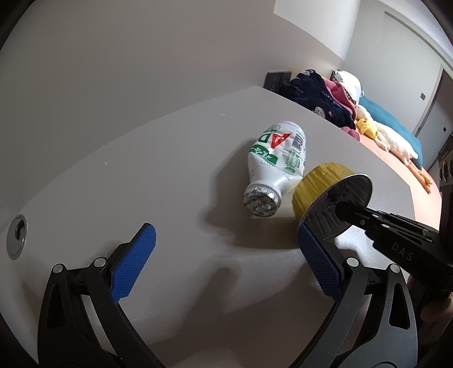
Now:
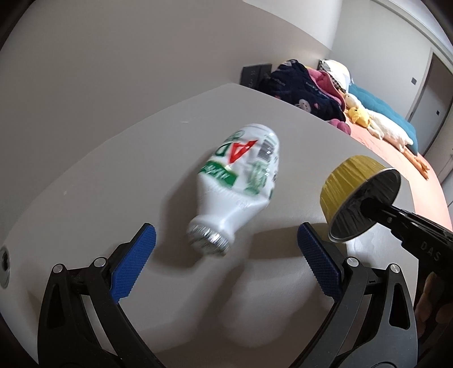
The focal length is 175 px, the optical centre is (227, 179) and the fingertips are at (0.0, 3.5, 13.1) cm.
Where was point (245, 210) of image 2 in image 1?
[289, 180]
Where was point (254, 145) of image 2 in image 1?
[288, 137]
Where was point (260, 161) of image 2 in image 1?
[294, 149]
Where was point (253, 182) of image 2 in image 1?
[290, 163]
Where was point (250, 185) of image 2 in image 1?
[288, 166]
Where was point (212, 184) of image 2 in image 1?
[262, 160]
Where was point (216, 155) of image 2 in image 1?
[260, 141]
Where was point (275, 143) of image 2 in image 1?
[304, 138]
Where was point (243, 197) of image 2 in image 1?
[285, 172]
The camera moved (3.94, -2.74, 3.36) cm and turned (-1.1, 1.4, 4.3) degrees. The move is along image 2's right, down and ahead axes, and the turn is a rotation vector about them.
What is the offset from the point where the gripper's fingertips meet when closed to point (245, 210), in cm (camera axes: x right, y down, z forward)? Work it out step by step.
Same point in image 1: (289, 180)
Lens distortion: too large to triangulate
Depth ≈ 12.3 cm
Right of the camera = (x - centre x) × depth / focal length = (245 - 227) × 12.3 / 175 = 1.3 cm
Down from the camera = (y - centre y) × depth / focal length = (210 - 179) × 12.3 / 175 = 2.2 cm
From the fingertips = (right, down, depth) - fingertips = (1.3, 2.2, 12.3) - (0.0, 3.5, 13.1) = (1.3, -1.3, -0.8) cm
Would the fingertips close on that exact spot? maybe
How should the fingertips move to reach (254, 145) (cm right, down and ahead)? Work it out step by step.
Same point in image 1: (288, 137)
Lens distortion: too large to triangulate
Depth ≈ 16.4 cm
Right of the camera = (x - centre x) × depth / focal length = (254 - 227) × 16.4 / 175 = 2.5 cm
Down from the camera = (y - centre y) × depth / focal length = (145 - 179) × 16.4 / 175 = -3.2 cm
From the fingertips = (right, down, depth) - fingertips = (2.5, -3.2, 16.4) - (0.0, 3.5, 13.1) = (2.5, -6.7, 3.3) cm
Would the fingertips close on that exact spot? no
